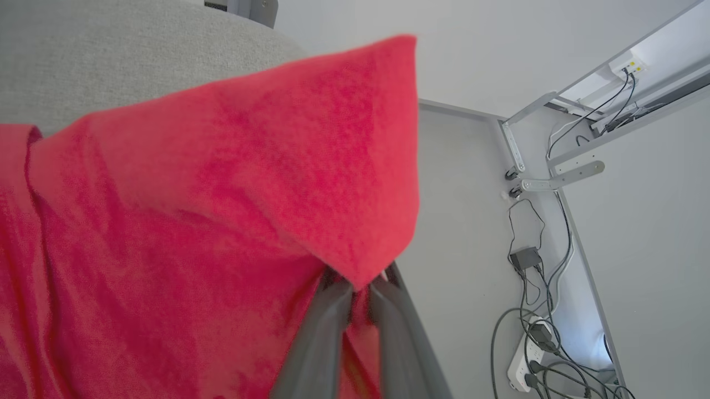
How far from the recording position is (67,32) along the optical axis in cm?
22.3

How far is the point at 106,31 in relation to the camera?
0.240m

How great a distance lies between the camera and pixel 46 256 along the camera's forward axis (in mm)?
132

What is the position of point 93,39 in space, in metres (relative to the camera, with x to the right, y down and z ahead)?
(-0.233, -0.143, 0.231)

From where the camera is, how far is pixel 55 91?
7.84 inches

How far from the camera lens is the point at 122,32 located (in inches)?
9.67

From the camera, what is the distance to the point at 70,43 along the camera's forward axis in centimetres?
22.0

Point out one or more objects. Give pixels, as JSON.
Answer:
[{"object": "power strip", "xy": [532, 355]}, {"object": "garment", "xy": [222, 210]}]

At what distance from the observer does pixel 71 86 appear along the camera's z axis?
206mm

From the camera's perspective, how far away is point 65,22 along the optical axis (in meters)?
0.226
